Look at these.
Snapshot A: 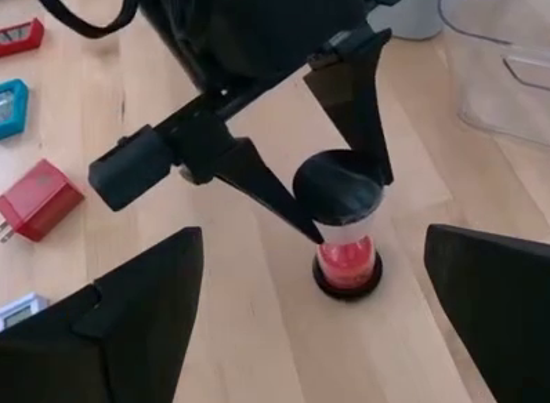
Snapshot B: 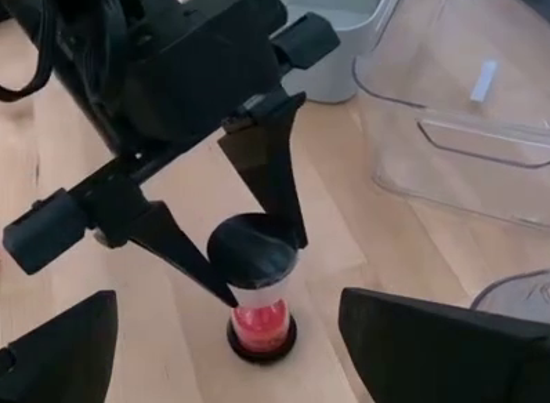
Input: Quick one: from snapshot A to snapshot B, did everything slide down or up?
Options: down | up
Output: down
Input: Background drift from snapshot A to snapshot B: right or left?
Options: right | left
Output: left
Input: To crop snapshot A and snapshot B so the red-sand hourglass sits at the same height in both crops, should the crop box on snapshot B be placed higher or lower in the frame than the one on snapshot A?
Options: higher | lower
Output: lower
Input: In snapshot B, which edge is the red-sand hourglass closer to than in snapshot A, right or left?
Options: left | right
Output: left
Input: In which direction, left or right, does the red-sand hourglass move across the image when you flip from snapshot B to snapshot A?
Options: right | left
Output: right
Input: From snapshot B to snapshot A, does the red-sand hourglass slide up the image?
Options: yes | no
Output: yes
